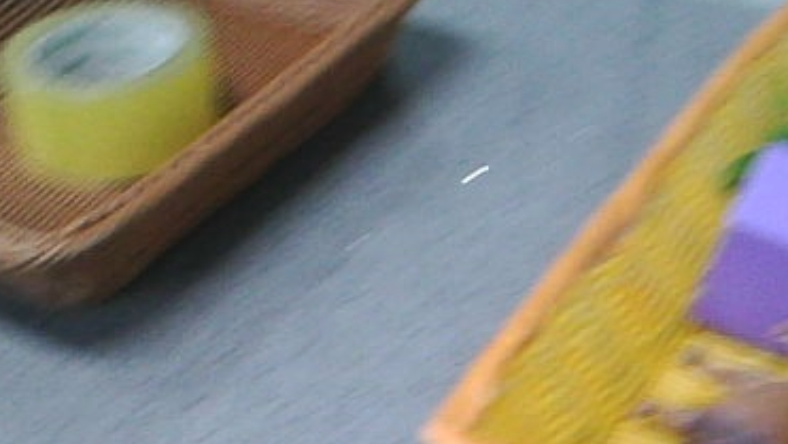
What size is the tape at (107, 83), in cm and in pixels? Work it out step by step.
Real size ≈ 11.0 cm
Edge pixels: (3, 106), (211, 76)
Size in the image = √((211 − 3)² + (106 − 76)²) = 210 px
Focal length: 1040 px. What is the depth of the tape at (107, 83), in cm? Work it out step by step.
Depth = focal length × real size ÷ size in the image = 1040 × 11.0 ÷ 210 = 54.5 cm
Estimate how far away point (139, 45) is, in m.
0.60
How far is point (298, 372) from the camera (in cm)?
48.0
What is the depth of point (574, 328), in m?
0.42
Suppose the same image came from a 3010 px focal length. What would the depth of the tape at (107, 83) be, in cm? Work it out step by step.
Depth = focal length × real size ÷ size in the image = 3010 × 11.0 ÷ 210 = 157.7 cm
